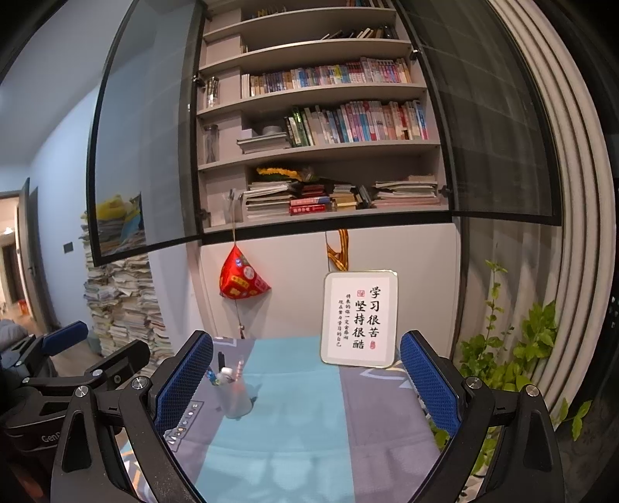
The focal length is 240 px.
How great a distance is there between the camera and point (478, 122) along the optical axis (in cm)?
54.4

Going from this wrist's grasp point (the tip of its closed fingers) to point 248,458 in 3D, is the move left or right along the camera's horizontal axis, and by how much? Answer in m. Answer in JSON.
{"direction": "left", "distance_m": 0.101}

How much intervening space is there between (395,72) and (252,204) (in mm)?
942

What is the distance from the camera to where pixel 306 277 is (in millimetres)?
894

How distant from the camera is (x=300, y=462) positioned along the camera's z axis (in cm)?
29.3

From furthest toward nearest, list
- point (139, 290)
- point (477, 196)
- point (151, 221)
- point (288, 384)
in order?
point (139, 290) → point (151, 221) → point (477, 196) → point (288, 384)

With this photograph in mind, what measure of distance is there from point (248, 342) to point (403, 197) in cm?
81.7

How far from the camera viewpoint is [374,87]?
2.492 ft

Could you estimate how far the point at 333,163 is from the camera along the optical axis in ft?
3.439

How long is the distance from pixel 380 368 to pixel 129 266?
4.088ft

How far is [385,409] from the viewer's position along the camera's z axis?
1.288 ft

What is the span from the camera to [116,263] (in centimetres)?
102.5

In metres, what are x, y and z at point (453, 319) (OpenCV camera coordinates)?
(0.635, 0.239, 0.879)

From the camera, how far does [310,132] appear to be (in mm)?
922

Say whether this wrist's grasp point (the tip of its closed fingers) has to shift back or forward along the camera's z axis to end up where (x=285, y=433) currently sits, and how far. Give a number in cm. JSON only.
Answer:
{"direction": "forward", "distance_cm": 23.3}

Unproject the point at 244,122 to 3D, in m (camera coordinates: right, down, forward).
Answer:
(-0.283, -0.633, 0.905)

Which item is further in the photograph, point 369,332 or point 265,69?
point 265,69

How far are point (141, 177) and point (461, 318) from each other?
1448mm

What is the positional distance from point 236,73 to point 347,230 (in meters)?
0.910

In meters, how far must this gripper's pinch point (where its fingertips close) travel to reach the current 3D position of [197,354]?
0.062

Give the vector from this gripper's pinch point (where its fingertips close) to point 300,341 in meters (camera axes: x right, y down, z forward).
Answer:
(-0.023, 0.201, 0.585)

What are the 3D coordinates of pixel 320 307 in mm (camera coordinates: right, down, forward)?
(50, 165, 915)

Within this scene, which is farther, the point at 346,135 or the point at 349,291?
the point at 346,135

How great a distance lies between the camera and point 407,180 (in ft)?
2.950

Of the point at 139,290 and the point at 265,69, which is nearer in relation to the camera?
the point at 265,69

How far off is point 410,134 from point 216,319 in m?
1.189

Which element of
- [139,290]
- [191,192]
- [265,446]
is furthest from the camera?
[139,290]
